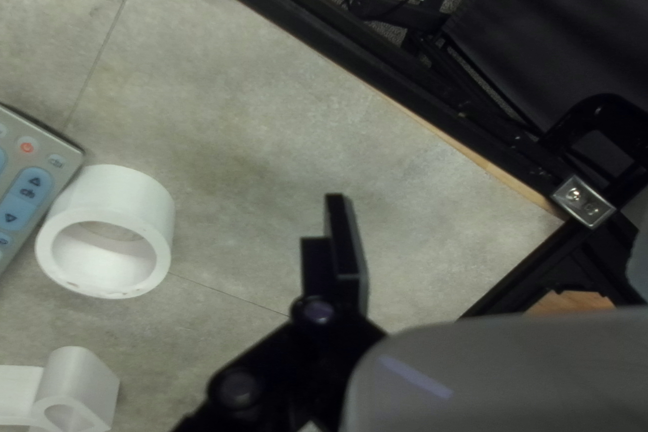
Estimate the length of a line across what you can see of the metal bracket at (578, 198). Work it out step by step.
Physical size ≈ 3.4 cm
Edges: (561, 184), (604, 220)
Apparent size = sqrt((604 - 561)^2 + (220 - 184)^2) = 56 px
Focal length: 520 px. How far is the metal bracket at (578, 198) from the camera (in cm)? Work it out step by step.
Distance = focal length * physical size / apparent size = 520 * 3.4 / 56 = 31.6 cm
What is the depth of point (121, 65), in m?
0.24
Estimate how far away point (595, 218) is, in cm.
32.1
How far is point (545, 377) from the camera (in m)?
0.07
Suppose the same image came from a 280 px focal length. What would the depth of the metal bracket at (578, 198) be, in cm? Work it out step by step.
Distance = focal length * physical size / apparent size = 280 * 3.4 / 56 = 17.0 cm
